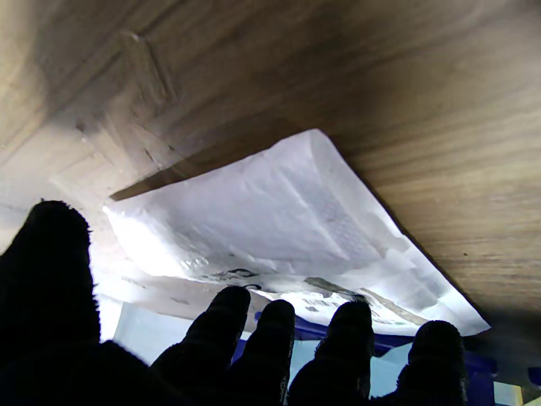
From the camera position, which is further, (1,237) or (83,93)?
(1,237)

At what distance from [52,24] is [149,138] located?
0.136 feet

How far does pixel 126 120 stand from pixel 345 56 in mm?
73

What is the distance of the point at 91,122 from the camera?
0.106m

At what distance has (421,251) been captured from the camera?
13.0cm

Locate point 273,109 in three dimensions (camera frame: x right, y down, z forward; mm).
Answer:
(1, -25, 82)

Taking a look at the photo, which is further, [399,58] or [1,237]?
[1,237]

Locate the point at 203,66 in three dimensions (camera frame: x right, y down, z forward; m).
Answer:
(-0.016, -0.033, 0.075)

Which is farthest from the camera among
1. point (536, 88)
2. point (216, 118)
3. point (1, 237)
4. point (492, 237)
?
point (1, 237)

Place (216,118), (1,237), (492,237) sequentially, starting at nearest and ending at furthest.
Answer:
(216,118)
(492,237)
(1,237)

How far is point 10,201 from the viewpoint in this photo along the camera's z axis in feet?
0.718

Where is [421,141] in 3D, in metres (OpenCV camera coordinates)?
(0.038, -0.015, 0.080)

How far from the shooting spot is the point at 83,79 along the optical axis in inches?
3.45

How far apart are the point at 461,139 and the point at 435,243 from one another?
6.0 cm

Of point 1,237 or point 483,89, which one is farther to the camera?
point 1,237

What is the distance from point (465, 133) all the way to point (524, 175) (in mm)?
23

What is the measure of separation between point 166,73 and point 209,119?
0.017 m

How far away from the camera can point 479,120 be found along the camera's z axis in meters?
0.070

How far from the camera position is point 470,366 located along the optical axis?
0.720ft

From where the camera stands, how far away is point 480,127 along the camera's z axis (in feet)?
0.235

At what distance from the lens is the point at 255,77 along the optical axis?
74 millimetres

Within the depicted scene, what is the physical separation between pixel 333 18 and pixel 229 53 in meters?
0.024

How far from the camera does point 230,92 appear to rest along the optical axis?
8.0cm
